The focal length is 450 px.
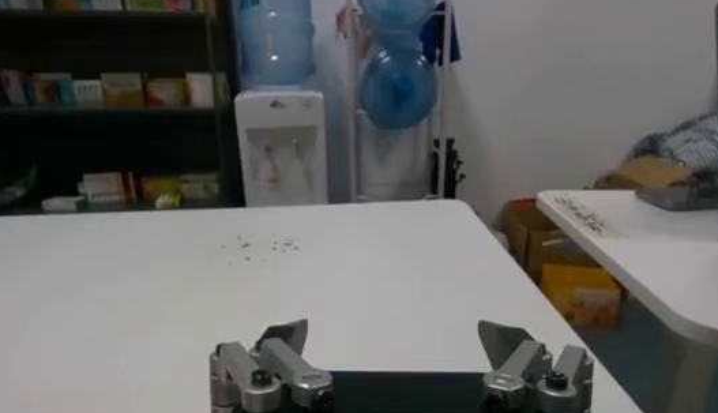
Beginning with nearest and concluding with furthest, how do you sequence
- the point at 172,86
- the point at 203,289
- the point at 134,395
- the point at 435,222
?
the point at 134,395
the point at 203,289
the point at 435,222
the point at 172,86

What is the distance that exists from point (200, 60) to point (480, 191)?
134.8 cm

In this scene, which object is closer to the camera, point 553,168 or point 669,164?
point 669,164

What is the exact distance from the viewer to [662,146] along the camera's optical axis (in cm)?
194.7

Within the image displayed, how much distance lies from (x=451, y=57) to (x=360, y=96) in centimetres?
34.7

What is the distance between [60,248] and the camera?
60.5cm

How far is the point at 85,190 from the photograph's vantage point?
1.817 m

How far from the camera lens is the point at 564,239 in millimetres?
1773

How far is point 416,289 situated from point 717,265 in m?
0.298

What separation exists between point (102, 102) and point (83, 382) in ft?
5.510

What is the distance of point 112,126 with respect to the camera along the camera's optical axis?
1855 millimetres

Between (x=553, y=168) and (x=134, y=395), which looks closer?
(x=134, y=395)

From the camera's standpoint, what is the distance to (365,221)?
66.8 cm

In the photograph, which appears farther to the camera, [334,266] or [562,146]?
[562,146]

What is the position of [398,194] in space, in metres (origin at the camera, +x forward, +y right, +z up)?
(2.074, 0.186, 0.055)

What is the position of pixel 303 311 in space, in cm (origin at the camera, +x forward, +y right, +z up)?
(44.3, -5.5, -10.5)

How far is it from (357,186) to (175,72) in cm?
88.7

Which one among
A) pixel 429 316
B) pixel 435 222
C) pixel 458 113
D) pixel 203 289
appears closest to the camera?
pixel 429 316

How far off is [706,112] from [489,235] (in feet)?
6.960

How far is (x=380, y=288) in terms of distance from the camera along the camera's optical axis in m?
0.482

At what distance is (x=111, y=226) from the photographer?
0.676 metres

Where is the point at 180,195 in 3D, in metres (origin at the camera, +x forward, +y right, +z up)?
(1.799, -0.709, 0.041)

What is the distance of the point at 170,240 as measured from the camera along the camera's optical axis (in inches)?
24.45
